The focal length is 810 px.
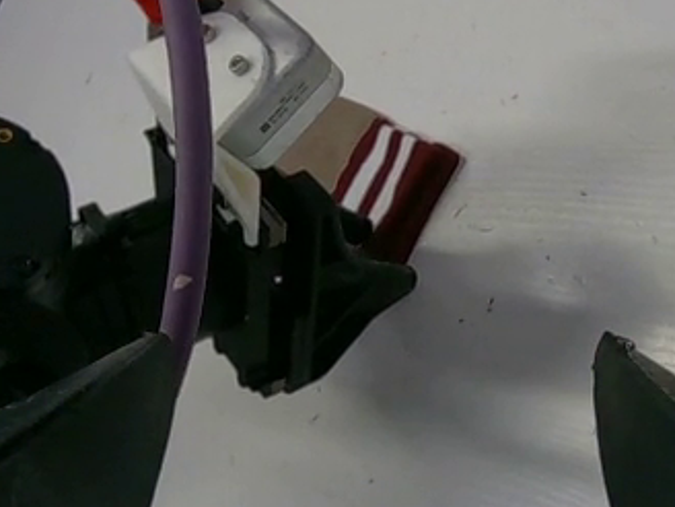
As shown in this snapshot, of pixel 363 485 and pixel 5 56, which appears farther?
pixel 5 56

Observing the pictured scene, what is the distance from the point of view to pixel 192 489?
1.456ft

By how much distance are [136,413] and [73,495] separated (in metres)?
0.024

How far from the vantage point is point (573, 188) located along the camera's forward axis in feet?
1.135

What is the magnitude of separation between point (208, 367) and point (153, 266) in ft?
0.628

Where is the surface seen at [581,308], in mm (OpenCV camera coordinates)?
(101, 23, 327)

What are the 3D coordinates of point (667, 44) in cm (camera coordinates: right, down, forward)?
(14.2, -9.0, 33.7)

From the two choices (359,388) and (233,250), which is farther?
(359,388)

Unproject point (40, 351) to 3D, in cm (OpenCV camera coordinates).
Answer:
(-8.6, 2.8, 24.2)

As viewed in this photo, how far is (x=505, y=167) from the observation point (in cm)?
37.3

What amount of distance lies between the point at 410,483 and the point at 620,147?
0.566ft

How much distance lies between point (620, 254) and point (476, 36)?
14.8cm

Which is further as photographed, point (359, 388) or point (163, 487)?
point (163, 487)

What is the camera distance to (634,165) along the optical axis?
330 mm

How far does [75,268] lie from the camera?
10.75 inches

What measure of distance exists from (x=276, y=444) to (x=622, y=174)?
0.705 ft

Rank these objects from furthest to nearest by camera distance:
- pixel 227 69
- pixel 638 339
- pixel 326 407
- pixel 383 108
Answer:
pixel 383 108, pixel 326 407, pixel 638 339, pixel 227 69

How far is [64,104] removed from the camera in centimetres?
67.1

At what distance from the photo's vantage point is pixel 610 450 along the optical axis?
13.1 cm

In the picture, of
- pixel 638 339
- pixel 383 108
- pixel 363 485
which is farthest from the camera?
pixel 383 108

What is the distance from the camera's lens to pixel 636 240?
320 mm

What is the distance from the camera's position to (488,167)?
37.9 cm

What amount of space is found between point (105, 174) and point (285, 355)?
0.325 meters
